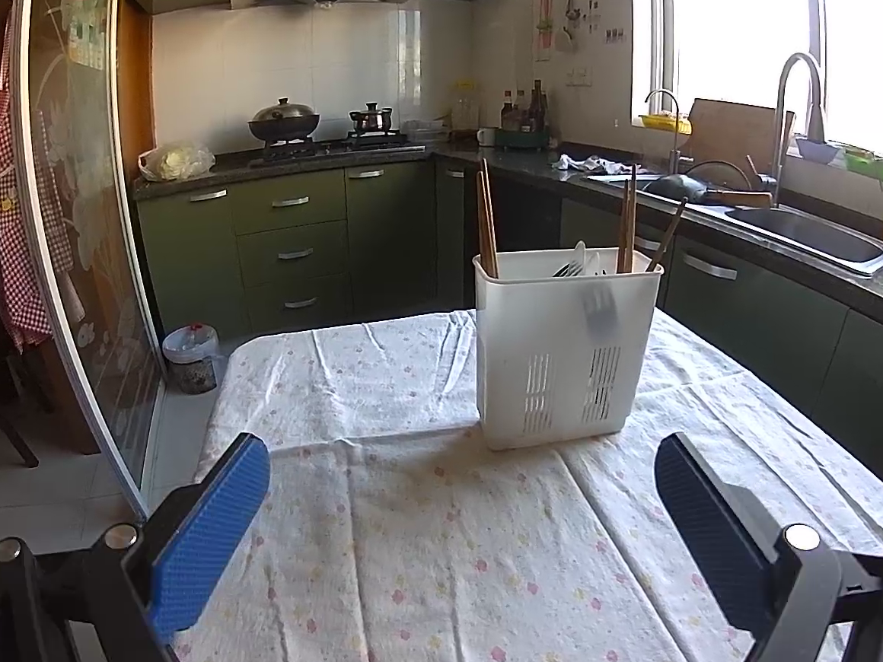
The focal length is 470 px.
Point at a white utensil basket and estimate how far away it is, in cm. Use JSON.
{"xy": [560, 344], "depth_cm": 34.9}
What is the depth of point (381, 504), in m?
0.333
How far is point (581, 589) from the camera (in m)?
0.260
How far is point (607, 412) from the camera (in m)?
0.391
